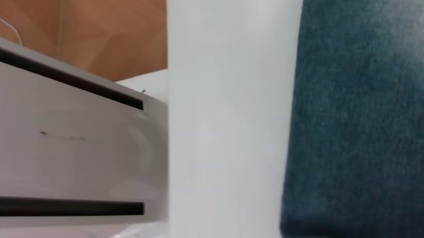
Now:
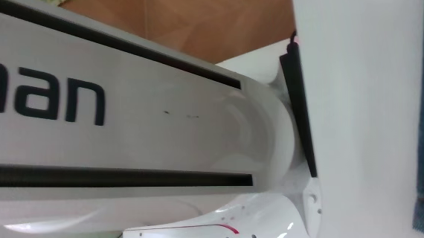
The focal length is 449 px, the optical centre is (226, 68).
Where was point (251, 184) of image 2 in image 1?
[141, 213]
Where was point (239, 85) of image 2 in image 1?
[141, 106]
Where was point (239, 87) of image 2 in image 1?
[141, 108]
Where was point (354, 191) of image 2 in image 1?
out of view
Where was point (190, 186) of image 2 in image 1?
[68, 216]
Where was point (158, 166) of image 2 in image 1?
[28, 195]
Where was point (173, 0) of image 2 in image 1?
[92, 7]
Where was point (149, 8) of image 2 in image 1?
[65, 13]
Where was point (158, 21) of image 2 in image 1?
[74, 28]
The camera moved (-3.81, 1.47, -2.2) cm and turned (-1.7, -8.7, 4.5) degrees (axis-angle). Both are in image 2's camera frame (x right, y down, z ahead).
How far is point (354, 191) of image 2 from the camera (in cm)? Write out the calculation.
Same point in image 1: out of view, so can't triangulate
Depth by eye ≈ 26.0 cm
